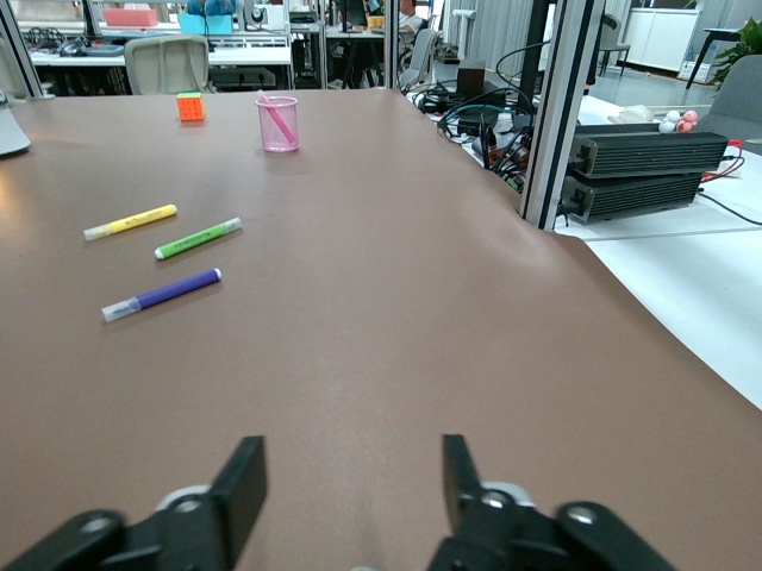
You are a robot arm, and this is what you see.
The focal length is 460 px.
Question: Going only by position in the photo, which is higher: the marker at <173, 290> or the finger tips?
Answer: The marker at <173, 290>.

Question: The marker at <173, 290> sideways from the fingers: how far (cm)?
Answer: Left 22.3cm.

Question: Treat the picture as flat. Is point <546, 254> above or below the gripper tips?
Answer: Above.

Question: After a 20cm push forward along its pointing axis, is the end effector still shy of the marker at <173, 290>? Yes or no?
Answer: Yes.

